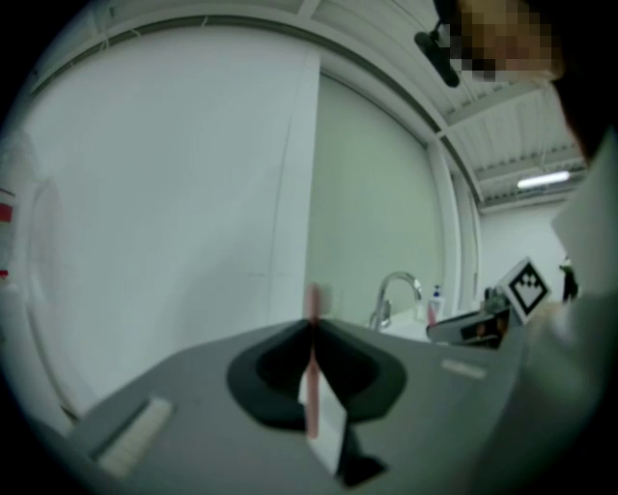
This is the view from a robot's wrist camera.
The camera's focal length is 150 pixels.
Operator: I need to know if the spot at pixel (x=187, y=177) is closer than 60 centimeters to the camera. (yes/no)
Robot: yes
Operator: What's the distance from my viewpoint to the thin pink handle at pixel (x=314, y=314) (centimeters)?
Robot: around 10.6 centimeters
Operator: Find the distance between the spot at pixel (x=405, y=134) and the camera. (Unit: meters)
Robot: around 1.070 meters
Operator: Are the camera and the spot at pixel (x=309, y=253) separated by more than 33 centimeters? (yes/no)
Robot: yes
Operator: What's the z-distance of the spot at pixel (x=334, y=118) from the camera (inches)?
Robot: around 25.8 inches
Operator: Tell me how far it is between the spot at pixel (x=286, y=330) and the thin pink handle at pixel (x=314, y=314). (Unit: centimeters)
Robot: around 2.8 centimeters
